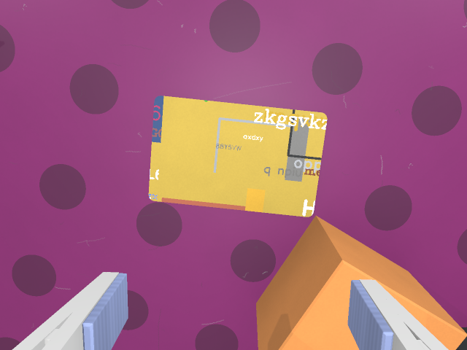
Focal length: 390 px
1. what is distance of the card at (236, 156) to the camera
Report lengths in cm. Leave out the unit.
19.8
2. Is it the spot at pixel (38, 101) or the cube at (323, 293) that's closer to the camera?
cube at (323, 293)
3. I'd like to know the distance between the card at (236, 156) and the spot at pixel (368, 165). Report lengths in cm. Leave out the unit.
6.7
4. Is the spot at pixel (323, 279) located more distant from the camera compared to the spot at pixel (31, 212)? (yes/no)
No.
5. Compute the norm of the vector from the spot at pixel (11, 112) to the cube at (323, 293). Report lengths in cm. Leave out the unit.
17.2
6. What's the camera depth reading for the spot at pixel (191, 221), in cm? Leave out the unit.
20.6
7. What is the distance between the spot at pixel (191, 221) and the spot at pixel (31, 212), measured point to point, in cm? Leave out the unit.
8.5
